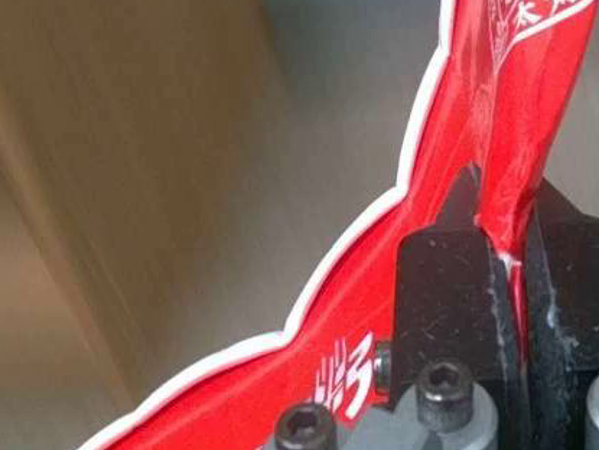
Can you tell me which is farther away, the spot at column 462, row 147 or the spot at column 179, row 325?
the spot at column 179, row 325

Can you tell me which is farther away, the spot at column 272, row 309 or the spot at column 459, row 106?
the spot at column 272, row 309

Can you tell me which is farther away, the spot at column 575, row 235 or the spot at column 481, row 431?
the spot at column 575, row 235

